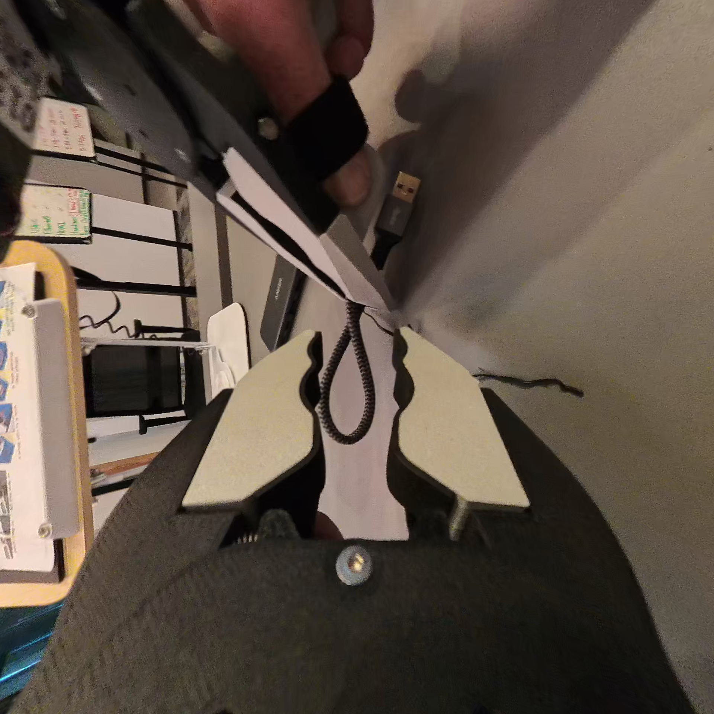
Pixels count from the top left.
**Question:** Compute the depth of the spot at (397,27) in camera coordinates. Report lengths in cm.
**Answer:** 16 centimeters

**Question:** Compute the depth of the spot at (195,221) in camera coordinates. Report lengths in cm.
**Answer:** 51 centimeters

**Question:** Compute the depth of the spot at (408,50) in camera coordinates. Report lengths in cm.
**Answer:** 16 centimeters

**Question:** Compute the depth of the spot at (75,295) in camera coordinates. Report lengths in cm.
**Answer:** 29 centimeters

